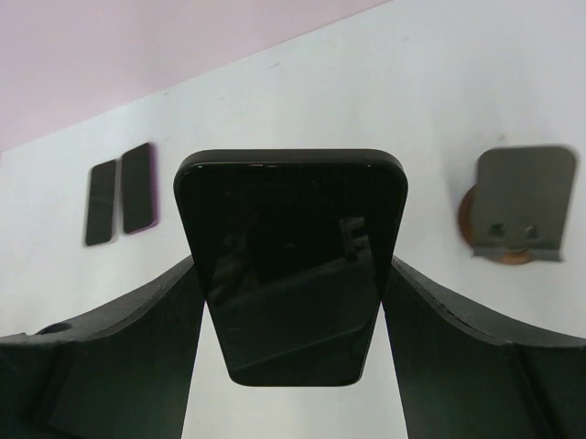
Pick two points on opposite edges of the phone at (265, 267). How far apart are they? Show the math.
Physical size: about 7.0 cm
Endpoints: (195, 267), (389, 267)
Apparent size = 389 - 195 = 194 px
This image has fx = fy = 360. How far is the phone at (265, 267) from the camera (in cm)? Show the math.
Distance = focal length * physical size / apparent size = 360 * 7.0 / 194 = 13.0 cm
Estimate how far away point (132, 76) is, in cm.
57.9
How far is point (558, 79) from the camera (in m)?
0.374
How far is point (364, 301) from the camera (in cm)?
14.3
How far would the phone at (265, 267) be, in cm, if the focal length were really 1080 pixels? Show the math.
Distance = focal length * physical size / apparent size = 1080 * 7.0 / 194 = 39.0 cm
